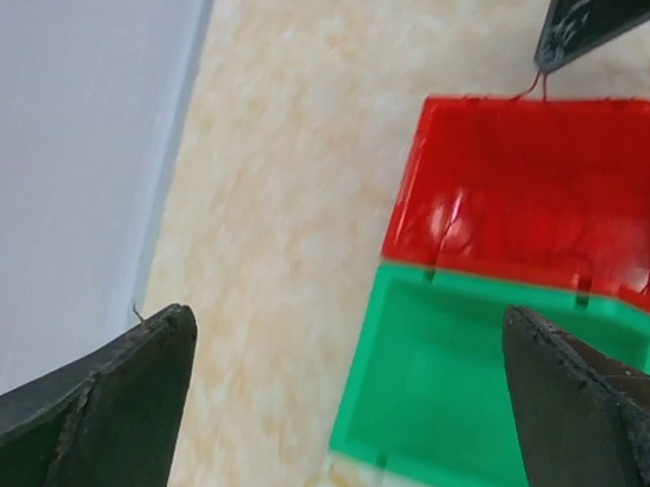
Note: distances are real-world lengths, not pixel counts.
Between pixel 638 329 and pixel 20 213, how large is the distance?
460 millimetres

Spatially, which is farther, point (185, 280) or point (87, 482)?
point (185, 280)

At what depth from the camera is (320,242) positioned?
49.5 centimetres

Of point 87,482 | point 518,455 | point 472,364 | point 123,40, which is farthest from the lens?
point 123,40

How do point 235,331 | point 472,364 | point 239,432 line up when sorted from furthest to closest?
point 235,331 > point 239,432 > point 472,364

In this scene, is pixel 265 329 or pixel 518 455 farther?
pixel 265 329

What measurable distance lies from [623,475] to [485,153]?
353 mm

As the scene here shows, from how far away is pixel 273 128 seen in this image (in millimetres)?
559

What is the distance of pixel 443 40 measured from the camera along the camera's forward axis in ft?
1.662

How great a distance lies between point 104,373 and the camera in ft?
0.331

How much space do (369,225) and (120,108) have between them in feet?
0.947

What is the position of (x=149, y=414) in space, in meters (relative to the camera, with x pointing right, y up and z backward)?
(-0.034, -0.034, -0.118)

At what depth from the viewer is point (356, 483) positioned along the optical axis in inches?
13.51

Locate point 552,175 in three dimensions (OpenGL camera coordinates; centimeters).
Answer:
(15.8, 4.7, -40.8)

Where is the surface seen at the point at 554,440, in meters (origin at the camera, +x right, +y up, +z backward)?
(0.043, -0.037, -0.109)

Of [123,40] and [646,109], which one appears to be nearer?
[646,109]

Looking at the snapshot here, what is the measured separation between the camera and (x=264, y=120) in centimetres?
56.9

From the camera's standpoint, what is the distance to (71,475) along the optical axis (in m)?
0.085

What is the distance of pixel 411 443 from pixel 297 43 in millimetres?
386

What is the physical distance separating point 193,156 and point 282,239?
148mm

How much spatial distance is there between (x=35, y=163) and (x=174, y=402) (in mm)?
444

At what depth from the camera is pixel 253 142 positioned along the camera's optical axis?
565mm

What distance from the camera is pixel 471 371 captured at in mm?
405
